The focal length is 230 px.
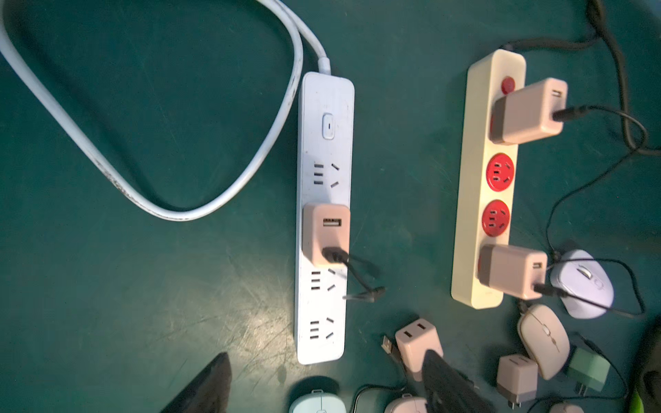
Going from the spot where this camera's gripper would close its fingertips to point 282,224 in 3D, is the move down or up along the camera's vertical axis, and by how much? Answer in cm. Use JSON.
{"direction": "up", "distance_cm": 5.0}

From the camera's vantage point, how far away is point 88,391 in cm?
18.4

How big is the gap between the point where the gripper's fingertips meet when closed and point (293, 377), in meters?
0.166

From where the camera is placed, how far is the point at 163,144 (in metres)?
0.180

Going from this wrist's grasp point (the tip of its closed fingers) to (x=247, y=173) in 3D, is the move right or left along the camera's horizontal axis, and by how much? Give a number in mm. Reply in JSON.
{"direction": "left", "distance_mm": 63}

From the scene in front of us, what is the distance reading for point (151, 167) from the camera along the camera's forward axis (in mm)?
180

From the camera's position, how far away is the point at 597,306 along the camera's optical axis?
0.295m

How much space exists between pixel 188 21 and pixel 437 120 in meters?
0.236

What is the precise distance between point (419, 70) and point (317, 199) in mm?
167

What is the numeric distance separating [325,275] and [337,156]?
0.312 ft

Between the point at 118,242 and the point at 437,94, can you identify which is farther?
the point at 437,94

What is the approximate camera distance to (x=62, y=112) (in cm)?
14.8

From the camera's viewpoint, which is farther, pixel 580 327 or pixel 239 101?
pixel 580 327

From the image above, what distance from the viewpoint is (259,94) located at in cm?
19.5

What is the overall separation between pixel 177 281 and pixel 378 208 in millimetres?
192

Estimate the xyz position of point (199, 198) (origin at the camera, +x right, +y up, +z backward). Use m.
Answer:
(-0.105, 0.021, -0.191)

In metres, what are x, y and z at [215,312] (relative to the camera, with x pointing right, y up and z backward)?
(-0.097, -0.072, -0.204)

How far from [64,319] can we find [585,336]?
0.634m

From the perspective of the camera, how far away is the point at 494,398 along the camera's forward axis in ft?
1.024

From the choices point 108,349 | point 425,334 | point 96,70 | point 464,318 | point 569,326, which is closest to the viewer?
point 96,70

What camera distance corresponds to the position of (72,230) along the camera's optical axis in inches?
6.73

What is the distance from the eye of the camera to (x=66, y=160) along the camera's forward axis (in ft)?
0.544

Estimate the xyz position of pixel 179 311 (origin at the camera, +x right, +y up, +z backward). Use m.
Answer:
(-0.124, -0.068, -0.196)

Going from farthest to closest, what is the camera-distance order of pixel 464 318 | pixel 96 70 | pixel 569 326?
1. pixel 569 326
2. pixel 464 318
3. pixel 96 70

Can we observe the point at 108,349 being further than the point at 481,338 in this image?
No

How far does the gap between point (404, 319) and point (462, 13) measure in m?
0.308

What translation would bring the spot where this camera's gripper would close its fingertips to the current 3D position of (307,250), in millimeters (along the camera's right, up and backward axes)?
(-13, 34, -65)
